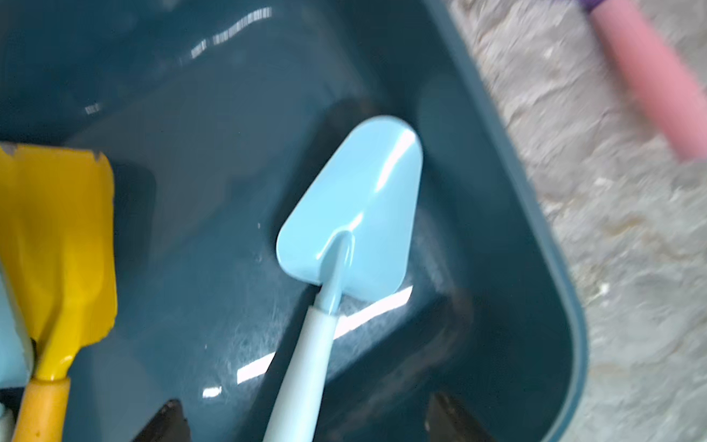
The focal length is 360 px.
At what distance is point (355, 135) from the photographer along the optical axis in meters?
0.180

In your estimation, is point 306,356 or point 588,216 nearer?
point 306,356

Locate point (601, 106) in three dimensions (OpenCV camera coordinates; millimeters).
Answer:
(153, -68, 246)

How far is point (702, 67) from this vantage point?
0.265m

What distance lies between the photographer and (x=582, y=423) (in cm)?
27.3

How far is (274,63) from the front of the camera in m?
0.177

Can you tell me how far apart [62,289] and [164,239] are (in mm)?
47

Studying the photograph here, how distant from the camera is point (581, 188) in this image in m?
0.249

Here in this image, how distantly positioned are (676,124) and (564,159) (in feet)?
0.178

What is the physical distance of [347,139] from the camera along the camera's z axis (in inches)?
7.11

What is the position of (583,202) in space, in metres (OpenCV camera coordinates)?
(0.144, -0.012, 0.251)

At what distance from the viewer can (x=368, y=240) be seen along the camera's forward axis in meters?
0.192

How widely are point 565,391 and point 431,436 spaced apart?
97mm

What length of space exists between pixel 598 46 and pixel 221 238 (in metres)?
0.251

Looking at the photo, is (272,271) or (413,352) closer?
(272,271)

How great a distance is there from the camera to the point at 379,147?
18.2 centimetres

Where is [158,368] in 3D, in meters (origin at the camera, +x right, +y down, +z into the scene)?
(-0.103, 0.072, 0.181)

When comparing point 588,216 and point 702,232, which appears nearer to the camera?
point 588,216

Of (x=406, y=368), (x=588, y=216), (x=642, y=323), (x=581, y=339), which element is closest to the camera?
(x=581, y=339)

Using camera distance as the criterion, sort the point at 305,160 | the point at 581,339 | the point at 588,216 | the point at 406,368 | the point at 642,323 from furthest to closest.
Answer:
the point at 642,323 → the point at 588,216 → the point at 406,368 → the point at 305,160 → the point at 581,339

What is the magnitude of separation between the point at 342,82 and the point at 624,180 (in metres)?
0.198

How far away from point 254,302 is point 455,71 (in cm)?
14.0

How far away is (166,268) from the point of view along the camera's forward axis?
176 mm
